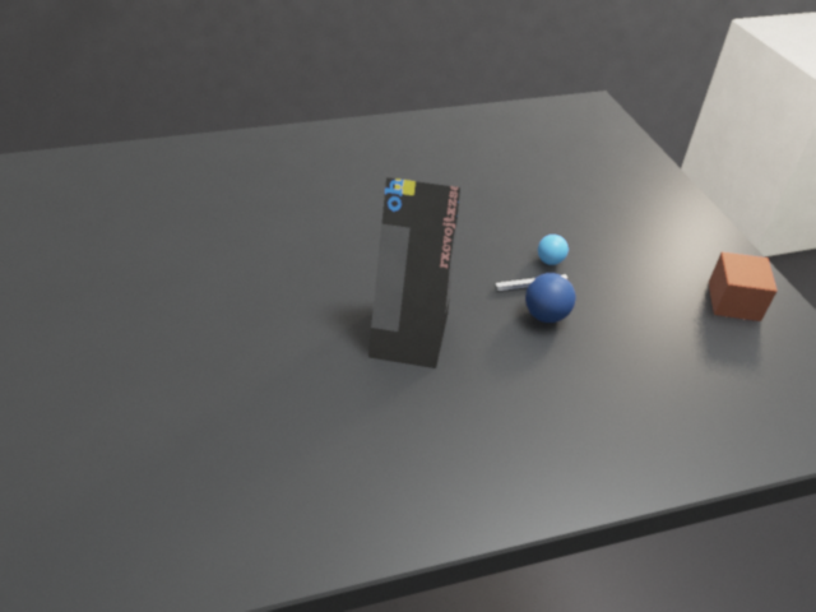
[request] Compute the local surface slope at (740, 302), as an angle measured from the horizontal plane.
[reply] 90 degrees
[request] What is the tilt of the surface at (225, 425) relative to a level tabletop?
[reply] 0 degrees
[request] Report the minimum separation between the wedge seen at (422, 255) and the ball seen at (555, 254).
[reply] 10.6 cm
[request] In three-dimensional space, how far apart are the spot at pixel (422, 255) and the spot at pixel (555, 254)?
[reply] 15.4 cm
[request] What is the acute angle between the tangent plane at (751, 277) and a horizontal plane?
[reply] 0 degrees
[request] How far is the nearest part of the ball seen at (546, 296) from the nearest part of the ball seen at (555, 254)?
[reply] 3.8 cm
